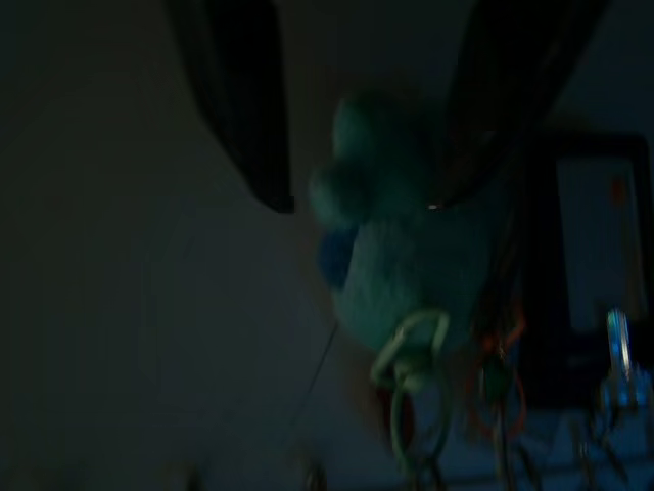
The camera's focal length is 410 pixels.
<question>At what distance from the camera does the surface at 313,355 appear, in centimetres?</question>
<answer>19.3 centimetres</answer>
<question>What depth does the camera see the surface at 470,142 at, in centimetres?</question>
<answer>8.5 centimetres</answer>
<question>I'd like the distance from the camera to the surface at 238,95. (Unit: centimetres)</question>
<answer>7.2 centimetres</answer>
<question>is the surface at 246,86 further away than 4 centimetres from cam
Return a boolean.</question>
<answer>true</answer>
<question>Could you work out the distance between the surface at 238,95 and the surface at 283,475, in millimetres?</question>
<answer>176 millimetres</answer>
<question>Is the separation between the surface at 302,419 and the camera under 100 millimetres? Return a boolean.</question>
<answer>false</answer>
